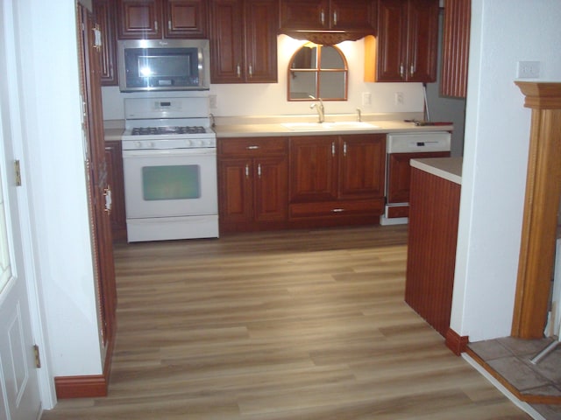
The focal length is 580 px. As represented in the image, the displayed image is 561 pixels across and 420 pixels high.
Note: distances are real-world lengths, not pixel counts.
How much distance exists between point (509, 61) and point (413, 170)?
0.93 metres

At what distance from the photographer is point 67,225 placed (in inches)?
97.6

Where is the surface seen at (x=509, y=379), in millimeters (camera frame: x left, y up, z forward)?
(-1053, -779, 2676)

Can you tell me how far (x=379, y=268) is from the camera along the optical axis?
4.33m

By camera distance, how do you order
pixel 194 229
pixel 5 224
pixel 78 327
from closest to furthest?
pixel 5 224, pixel 78 327, pixel 194 229

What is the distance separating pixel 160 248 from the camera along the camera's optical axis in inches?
191

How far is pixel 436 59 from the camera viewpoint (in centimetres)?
558

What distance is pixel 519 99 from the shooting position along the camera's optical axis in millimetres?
2797

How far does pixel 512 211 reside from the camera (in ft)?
9.53

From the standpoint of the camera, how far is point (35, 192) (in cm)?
242

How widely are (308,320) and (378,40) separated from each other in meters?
3.03

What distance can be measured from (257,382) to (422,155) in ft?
10.7

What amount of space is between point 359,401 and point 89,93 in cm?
188

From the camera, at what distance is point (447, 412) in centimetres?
254

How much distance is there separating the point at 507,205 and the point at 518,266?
1.10 feet

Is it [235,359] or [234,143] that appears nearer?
[235,359]

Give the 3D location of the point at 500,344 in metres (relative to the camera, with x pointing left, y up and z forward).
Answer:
(-1.14, -0.69, 3.00)

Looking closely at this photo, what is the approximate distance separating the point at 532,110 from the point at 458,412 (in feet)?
4.77

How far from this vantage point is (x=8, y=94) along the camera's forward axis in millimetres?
2225

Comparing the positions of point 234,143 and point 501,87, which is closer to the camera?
point 501,87

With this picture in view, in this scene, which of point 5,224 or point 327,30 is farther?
point 327,30

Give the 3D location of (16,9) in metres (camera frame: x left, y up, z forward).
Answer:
(1.01, 0.77, 2.23)

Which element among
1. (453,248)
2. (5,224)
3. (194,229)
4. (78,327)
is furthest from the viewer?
(194,229)
